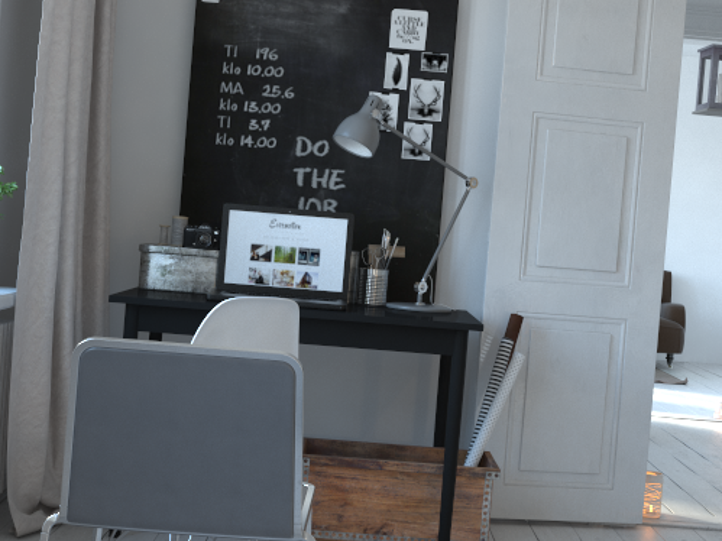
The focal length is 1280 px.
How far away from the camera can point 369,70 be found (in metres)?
4.66

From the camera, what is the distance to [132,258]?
187 inches

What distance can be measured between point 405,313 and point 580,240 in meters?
0.80

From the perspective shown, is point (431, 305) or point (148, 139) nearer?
point (431, 305)

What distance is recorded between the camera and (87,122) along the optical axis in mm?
4317

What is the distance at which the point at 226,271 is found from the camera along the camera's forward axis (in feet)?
14.3

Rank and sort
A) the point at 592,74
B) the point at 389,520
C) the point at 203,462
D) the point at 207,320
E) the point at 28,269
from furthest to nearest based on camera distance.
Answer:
the point at 592,74
the point at 389,520
the point at 28,269
the point at 207,320
the point at 203,462

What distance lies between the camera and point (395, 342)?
4027 mm

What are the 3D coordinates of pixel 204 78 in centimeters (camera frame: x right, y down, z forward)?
(-57, -70, 466)

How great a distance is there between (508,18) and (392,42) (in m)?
0.43

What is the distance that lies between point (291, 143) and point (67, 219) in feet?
3.21

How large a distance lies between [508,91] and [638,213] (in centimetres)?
65

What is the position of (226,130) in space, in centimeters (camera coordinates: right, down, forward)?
(-49, -51, 467)

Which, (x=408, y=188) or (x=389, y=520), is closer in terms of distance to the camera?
(x=389, y=520)

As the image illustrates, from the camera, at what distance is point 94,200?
173 inches

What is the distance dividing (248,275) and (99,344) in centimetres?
202

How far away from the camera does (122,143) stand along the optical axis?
15.5 feet

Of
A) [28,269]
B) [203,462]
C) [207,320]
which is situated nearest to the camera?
[203,462]

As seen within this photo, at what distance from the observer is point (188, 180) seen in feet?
15.3

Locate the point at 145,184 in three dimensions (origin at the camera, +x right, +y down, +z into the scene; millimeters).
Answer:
(-791, -317, 4729)

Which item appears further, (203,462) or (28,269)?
(28,269)

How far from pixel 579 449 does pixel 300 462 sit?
2.45 metres

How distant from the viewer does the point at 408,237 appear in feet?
15.4
